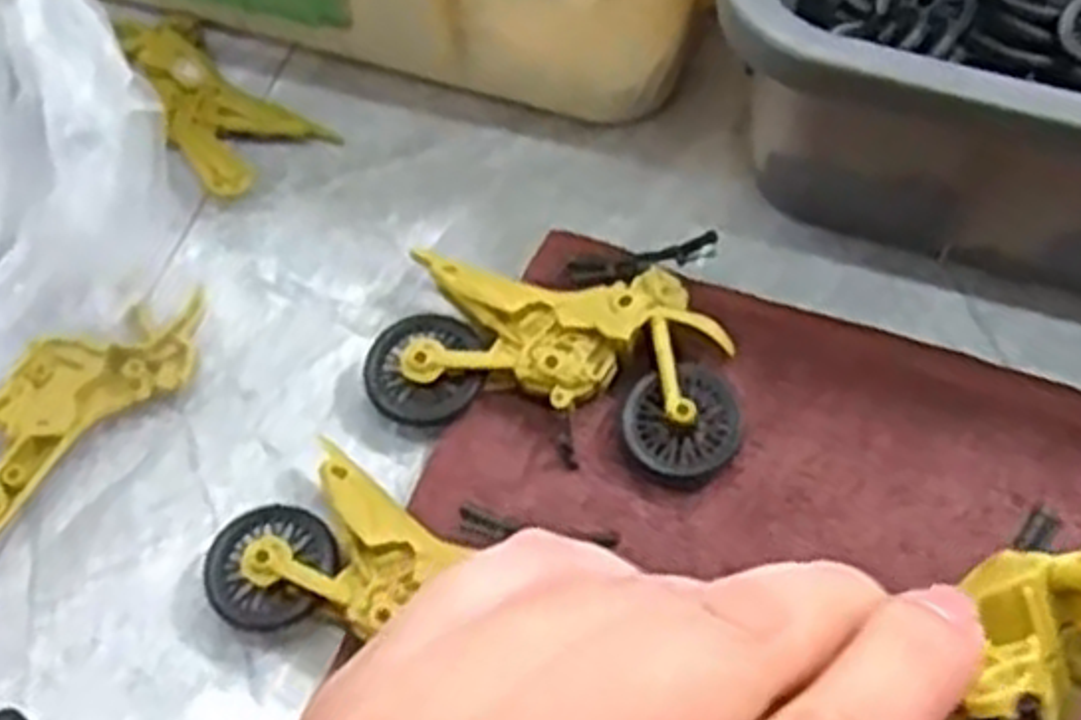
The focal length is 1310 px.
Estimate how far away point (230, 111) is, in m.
0.467
